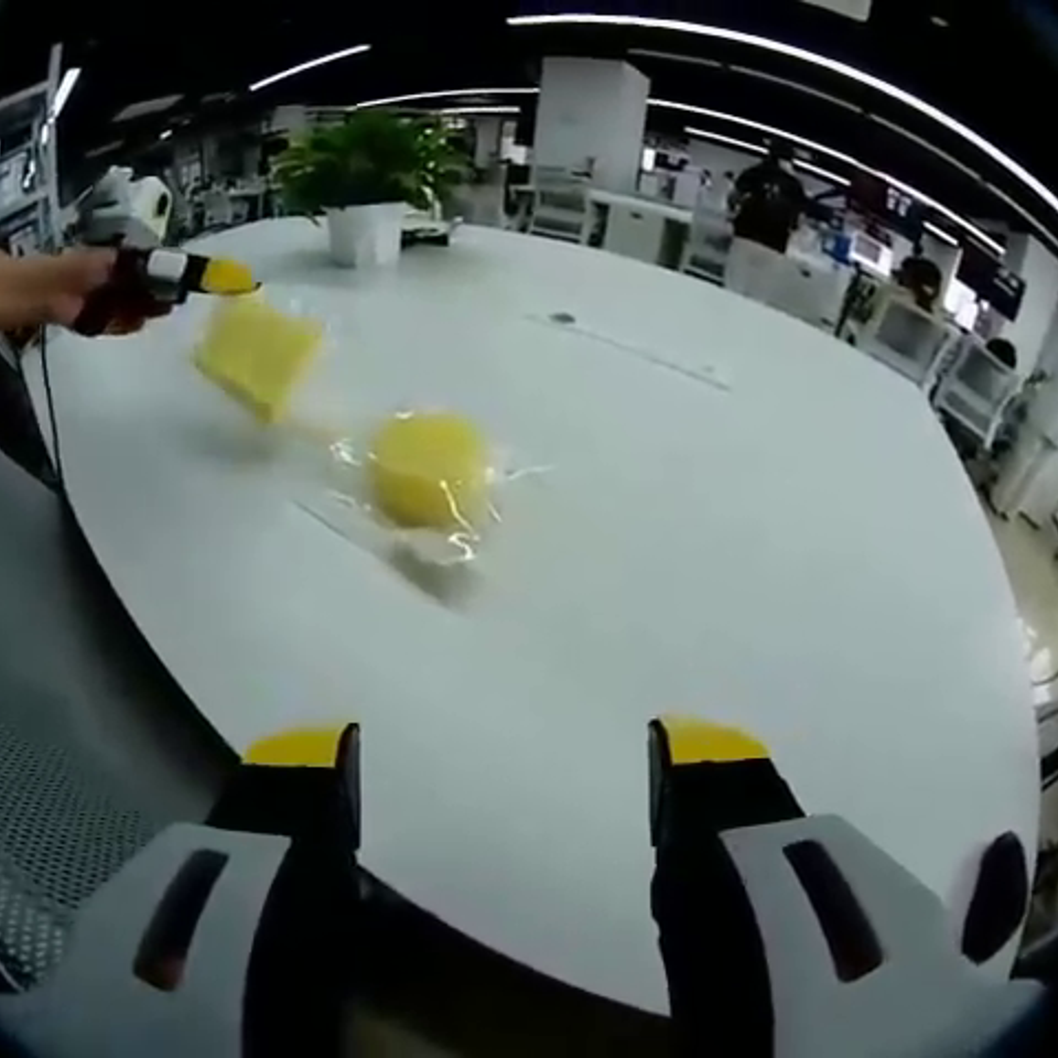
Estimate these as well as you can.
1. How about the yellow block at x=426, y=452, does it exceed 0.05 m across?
yes
